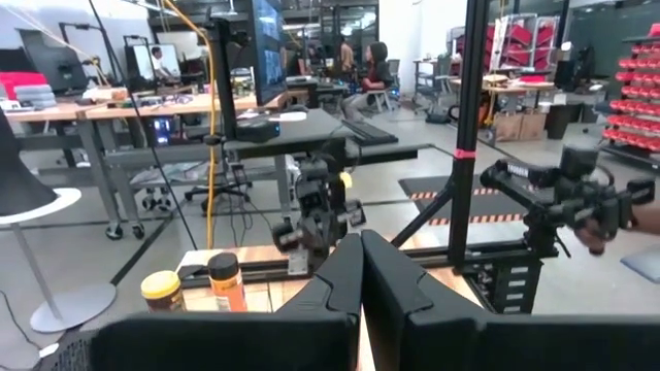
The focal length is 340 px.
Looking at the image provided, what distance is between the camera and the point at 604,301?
176.9cm

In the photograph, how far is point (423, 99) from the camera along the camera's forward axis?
5.814m

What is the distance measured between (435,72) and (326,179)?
5.500 m

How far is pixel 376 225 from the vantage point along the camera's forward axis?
2605 millimetres

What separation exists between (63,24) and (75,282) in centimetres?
364.2

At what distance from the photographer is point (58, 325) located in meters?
1.748

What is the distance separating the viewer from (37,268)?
1.701 m

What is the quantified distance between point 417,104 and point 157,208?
4.459m

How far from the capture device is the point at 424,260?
2.984 feet

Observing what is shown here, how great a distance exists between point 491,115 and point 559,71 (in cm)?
139.2

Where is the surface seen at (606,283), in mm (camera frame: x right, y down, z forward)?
(1576, 545, 1900)

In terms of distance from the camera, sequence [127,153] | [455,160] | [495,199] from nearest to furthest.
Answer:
1. [455,160]
2. [127,153]
3. [495,199]

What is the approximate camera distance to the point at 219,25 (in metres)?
1.049

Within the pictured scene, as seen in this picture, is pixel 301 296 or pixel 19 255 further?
pixel 19 255

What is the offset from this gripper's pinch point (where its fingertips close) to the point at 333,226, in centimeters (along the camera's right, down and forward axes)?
(-0.8, 5.4, 54.9)

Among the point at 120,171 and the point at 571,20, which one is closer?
the point at 120,171

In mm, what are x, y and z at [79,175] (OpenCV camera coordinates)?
(-2284, -121, 2992)

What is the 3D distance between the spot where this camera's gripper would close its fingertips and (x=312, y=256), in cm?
77.8

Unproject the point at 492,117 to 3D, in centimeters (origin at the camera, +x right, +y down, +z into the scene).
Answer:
(235.2, -104.7, 489.9)

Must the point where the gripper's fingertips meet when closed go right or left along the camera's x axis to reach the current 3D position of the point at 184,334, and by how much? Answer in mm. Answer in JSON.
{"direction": "left", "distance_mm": 26}

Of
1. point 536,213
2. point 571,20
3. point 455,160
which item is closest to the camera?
point 455,160

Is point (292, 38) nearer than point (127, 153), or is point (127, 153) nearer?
point (127, 153)

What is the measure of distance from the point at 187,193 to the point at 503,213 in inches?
111.71

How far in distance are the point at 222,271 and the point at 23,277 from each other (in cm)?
253.9

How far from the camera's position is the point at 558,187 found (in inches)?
32.61

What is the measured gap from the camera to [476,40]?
675mm

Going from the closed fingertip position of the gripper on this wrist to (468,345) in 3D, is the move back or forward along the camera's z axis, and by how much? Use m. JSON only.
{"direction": "back", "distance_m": 0.071}
